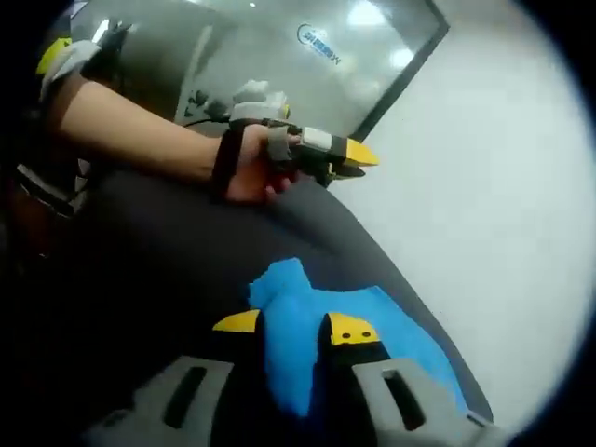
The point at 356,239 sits 46.9 centimeters from the camera.
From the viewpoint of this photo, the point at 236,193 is 23.0 centimeters away.
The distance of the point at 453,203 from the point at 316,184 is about 54.3 centimeters.
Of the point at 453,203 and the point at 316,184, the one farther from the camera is the point at 316,184.
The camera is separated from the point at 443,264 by 44.9 centimeters.
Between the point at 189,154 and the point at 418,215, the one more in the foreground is the point at 189,154.
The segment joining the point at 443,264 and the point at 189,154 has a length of 64.1 centimeters.
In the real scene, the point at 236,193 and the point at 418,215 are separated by 58.2 centimeters, point to point.
